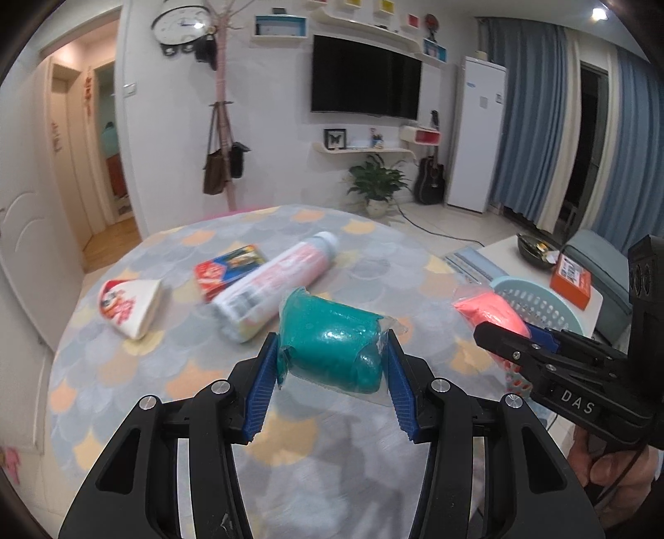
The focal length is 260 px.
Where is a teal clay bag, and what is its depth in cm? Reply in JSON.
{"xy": [332, 348], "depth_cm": 9.8}
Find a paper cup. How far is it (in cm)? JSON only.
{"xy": [129, 307], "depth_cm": 21.1}
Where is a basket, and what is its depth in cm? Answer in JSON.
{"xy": [535, 307], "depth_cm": 43.4}
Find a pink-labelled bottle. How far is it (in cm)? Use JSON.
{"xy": [274, 286], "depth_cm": 23.0}
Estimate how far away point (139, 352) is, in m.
0.203
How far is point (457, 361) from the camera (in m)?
0.215
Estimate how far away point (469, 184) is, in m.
2.205
